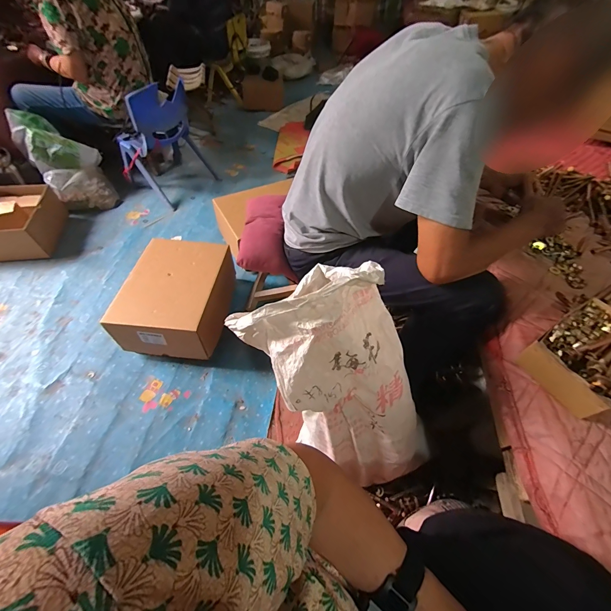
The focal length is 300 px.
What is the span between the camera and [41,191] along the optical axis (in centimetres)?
125.7

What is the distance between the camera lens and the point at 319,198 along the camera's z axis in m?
0.645

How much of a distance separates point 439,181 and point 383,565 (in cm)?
54.3

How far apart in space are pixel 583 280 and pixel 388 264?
0.451 meters

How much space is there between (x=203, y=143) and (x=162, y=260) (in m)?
1.240

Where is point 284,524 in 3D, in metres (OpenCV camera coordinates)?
(-0.016, 0.166, 0.224)

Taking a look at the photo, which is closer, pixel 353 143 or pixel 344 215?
pixel 353 143

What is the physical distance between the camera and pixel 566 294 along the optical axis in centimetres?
65.1

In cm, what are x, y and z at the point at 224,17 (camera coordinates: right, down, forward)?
(-54.9, -195.5, 201.0)

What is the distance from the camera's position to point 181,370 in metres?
1.013

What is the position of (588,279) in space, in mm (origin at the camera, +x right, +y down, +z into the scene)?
(652, -61, 684)

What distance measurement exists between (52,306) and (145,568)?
4.380 feet

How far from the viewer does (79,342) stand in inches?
40.94

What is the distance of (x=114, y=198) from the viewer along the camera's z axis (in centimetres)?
148.9

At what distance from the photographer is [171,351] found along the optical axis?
3.152 ft

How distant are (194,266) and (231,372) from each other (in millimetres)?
384

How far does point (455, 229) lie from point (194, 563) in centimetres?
56.4

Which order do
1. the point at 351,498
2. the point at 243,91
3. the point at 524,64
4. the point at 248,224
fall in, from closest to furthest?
1. the point at 351,498
2. the point at 524,64
3. the point at 248,224
4. the point at 243,91

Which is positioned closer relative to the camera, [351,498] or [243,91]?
[351,498]

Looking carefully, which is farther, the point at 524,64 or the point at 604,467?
the point at 524,64

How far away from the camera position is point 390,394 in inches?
22.41

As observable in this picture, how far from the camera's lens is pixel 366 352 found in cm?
49.3

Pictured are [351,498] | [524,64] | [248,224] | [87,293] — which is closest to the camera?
[351,498]
